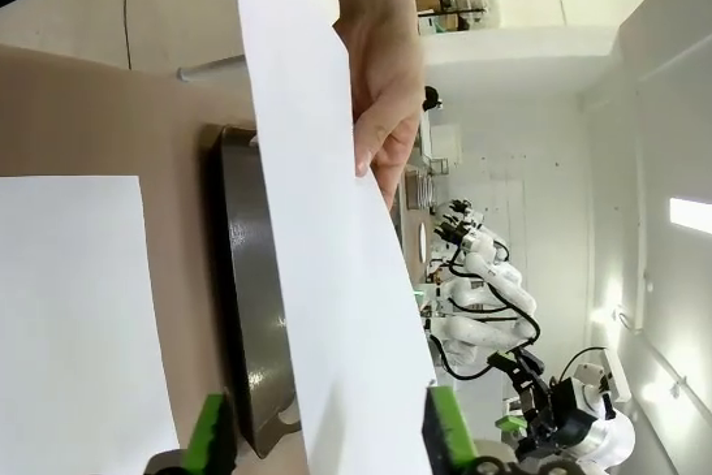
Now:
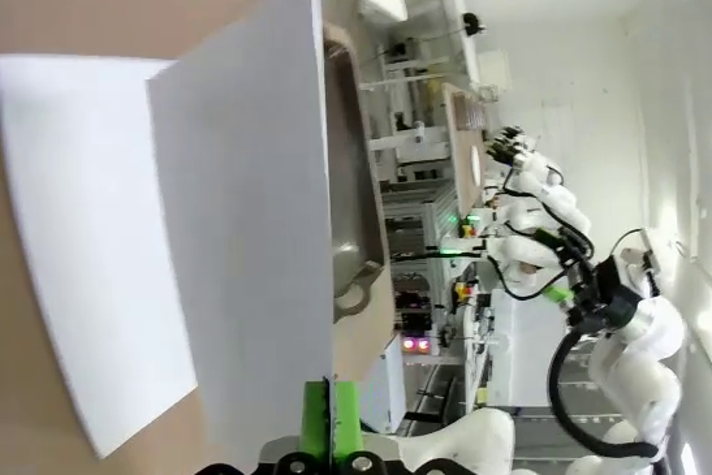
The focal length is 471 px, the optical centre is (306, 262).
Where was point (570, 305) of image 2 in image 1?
[523, 434]
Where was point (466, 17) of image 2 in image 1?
[425, 91]
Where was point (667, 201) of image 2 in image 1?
[613, 274]
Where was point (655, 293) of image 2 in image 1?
[611, 415]
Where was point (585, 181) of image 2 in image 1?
[531, 256]
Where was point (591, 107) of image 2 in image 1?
[541, 182]
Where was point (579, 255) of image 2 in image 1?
[535, 378]
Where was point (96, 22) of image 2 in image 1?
[32, 127]
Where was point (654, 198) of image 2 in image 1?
[600, 272]
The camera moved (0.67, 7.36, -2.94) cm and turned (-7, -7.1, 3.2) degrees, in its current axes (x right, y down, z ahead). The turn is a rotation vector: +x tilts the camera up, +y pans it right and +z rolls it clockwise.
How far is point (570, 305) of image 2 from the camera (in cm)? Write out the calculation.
Match in image 1: (523, 434)
Lens distortion: too large to triangulate
Depth ≈ 50.1 cm
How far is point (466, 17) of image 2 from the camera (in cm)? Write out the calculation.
Match in image 1: (425, 91)
Lens distortion: too large to triangulate
Depth ≈ 268.8 cm
